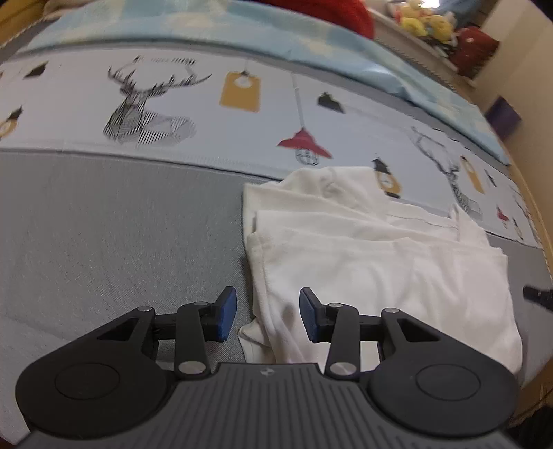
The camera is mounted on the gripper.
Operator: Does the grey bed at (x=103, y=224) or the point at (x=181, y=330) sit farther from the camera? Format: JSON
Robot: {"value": "grey bed at (x=103, y=224)"}
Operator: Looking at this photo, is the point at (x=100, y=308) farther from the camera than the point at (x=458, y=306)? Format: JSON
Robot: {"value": false}
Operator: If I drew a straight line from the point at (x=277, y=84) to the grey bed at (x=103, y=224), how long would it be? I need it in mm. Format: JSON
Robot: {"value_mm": 371}
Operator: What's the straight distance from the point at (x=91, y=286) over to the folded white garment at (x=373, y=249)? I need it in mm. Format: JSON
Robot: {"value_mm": 258}
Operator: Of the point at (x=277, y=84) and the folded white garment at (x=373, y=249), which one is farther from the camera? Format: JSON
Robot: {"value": "point at (x=277, y=84)"}
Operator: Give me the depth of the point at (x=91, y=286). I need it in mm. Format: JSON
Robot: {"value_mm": 181}
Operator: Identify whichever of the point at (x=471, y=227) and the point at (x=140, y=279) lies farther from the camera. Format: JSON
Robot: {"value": "point at (x=471, y=227)"}
